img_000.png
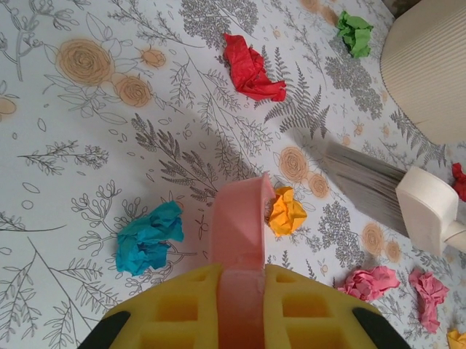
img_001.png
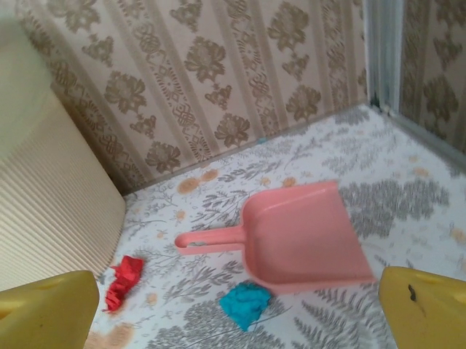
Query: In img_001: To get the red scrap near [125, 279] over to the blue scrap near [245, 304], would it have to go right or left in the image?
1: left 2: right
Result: 2
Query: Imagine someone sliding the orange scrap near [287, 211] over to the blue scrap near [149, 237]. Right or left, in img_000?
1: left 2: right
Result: 1
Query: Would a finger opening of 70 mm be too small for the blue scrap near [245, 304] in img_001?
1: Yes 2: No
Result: 2
